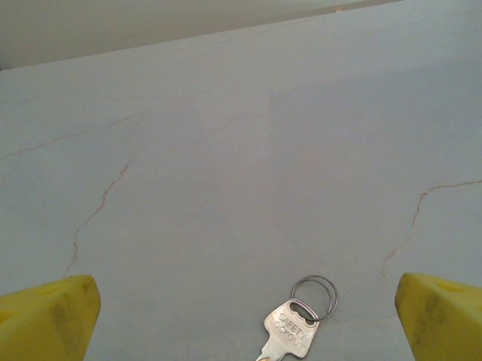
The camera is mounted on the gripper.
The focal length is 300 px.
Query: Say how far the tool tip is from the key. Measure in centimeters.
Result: 6.2
